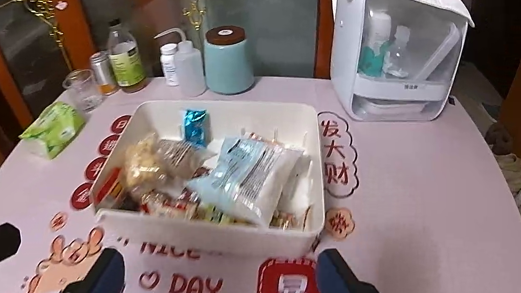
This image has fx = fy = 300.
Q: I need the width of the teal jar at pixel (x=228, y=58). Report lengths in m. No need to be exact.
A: about 0.10 m
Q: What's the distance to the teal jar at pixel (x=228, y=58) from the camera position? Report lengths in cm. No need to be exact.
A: about 59 cm
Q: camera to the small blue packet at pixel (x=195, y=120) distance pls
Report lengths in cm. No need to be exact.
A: about 51 cm
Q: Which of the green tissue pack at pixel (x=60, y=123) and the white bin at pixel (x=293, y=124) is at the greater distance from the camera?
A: the green tissue pack
